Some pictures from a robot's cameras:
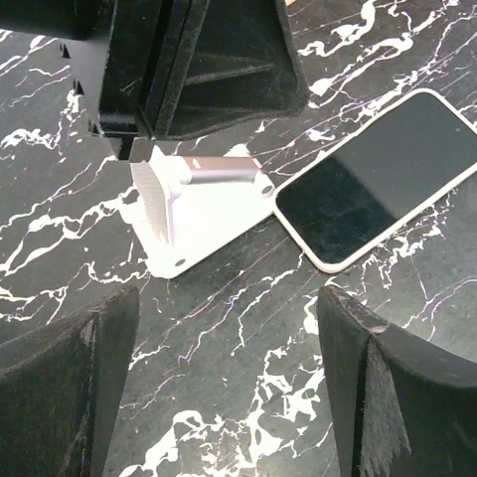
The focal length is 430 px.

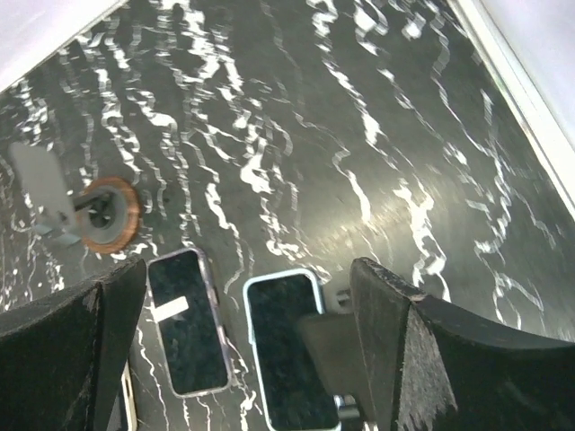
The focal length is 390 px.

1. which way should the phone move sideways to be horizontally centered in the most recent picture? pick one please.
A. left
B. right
B
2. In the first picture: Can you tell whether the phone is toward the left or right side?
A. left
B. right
B
